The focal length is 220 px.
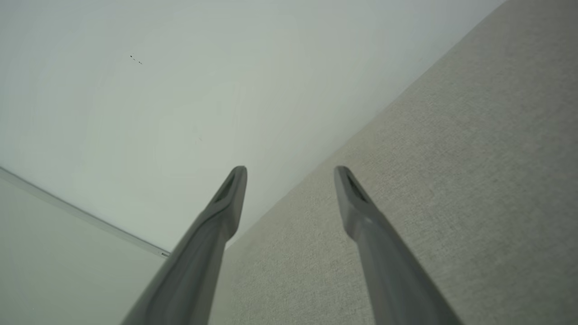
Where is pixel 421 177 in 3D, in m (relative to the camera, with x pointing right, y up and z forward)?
(0.145, -0.019, 0.236)

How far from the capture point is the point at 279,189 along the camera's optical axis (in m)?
0.767

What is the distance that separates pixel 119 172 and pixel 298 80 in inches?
28.35

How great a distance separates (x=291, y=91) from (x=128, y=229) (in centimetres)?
93.9

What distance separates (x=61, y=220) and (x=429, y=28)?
137.6 cm

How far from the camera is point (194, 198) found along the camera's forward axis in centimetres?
82.6

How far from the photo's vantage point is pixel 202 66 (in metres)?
0.576

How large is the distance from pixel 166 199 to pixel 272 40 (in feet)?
2.268

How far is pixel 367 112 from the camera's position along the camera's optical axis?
600mm

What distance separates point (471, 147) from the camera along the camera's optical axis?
0.210m

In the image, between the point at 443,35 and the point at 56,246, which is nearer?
the point at 443,35

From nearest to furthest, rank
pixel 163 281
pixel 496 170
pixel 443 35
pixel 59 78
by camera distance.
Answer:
pixel 163 281 → pixel 496 170 → pixel 443 35 → pixel 59 78

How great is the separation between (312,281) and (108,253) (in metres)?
0.994

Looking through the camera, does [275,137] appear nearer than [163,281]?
No

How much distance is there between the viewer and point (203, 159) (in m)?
0.732

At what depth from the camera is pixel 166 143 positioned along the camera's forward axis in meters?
0.711

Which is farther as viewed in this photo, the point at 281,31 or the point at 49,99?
the point at 49,99

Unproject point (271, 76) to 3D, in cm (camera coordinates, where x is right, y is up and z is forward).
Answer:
(-4.3, 21.9, 57.4)

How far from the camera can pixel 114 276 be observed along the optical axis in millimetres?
837

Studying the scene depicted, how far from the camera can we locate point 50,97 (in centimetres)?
65.0

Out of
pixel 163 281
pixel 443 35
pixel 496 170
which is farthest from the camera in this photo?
pixel 443 35

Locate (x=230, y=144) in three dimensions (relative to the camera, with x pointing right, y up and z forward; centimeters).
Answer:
(-17.9, 5.1, 69.1)

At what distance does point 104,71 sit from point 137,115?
0.142 m
